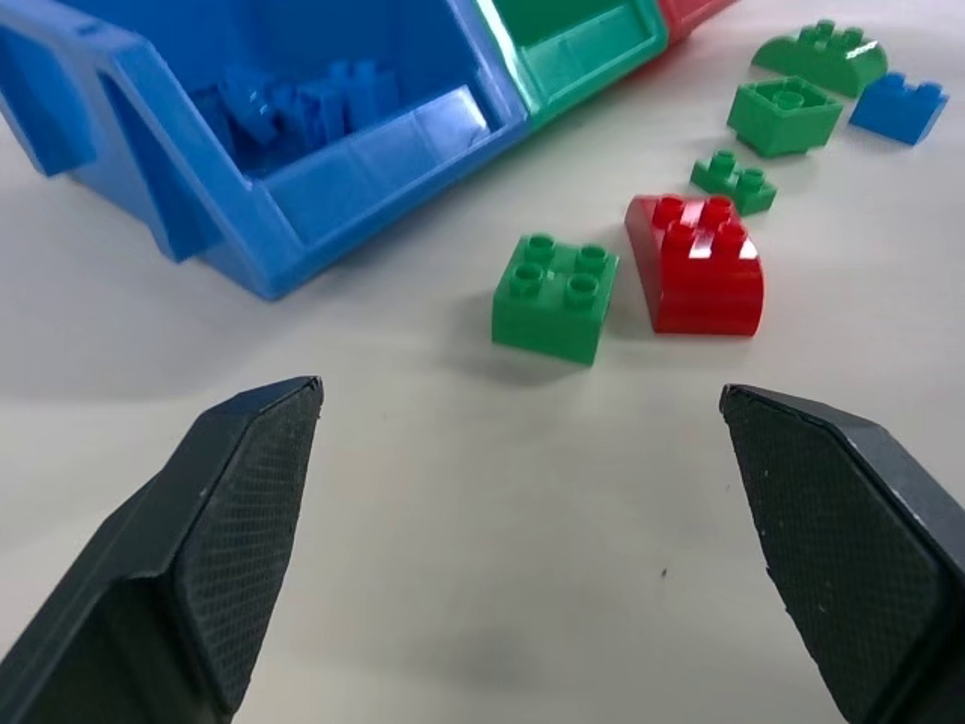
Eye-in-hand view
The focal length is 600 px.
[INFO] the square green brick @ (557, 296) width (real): 31 mm.
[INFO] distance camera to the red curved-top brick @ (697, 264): 176 mm.
